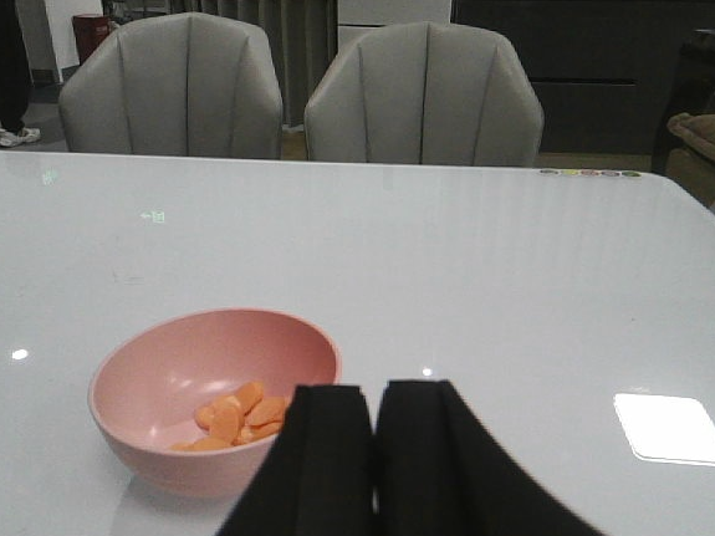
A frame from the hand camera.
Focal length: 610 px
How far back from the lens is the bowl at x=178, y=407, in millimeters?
387 mm
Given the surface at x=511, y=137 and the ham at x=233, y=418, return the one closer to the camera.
The ham at x=233, y=418
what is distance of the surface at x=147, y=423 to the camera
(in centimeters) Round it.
37 cm
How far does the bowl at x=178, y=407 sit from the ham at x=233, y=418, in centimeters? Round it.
4 cm
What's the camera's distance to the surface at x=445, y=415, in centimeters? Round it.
11 cm
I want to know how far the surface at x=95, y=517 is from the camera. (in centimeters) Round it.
32 cm
